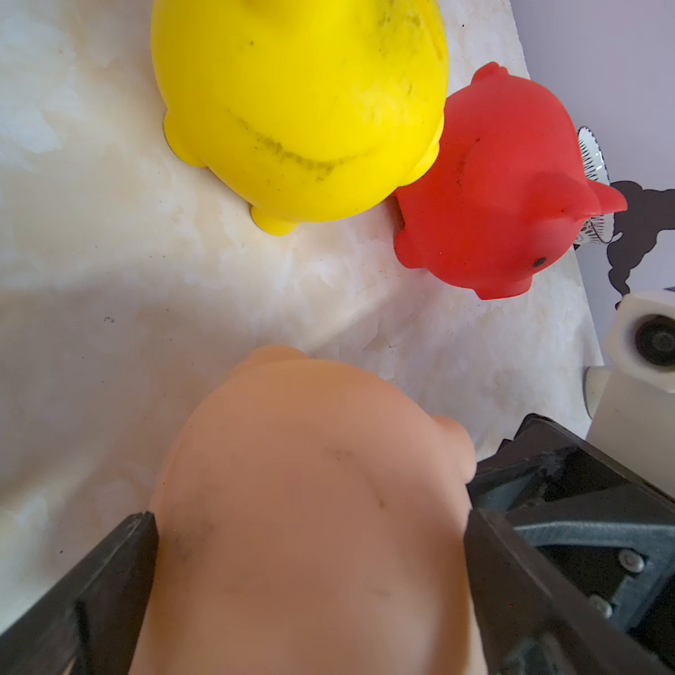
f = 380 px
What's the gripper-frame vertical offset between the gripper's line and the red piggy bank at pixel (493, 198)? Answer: 0.053 m up
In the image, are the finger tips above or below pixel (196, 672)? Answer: Above
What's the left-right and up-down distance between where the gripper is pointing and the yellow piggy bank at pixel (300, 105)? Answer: 0.002 m left, then 0.092 m up
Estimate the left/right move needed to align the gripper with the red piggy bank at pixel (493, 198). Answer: 0.099 m right
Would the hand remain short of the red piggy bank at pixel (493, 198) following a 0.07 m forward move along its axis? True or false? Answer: True
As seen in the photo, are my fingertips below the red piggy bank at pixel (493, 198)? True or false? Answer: True
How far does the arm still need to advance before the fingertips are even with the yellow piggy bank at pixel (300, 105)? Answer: About 0.069 m
